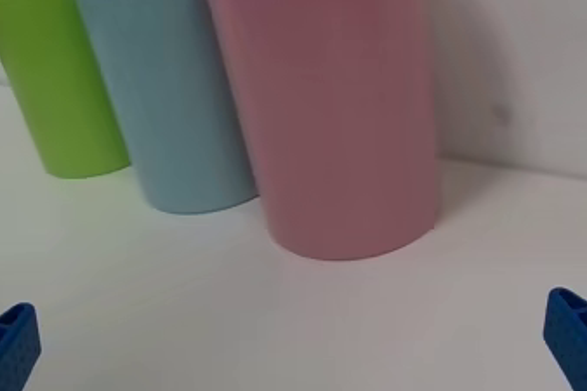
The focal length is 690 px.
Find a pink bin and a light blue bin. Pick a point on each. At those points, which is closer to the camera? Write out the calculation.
Pink bin: at (329, 70), depth: about 45.3 cm
Light blue bin: at (155, 42), depth: about 55.3 cm
Comparison: 45.3 < 55.3
Closer to the camera: pink bin
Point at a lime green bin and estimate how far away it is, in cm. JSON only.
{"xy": [30, 16], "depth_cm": 65.7}
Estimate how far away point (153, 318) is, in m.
0.499
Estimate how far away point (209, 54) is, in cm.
56.4
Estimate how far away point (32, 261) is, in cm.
60.1
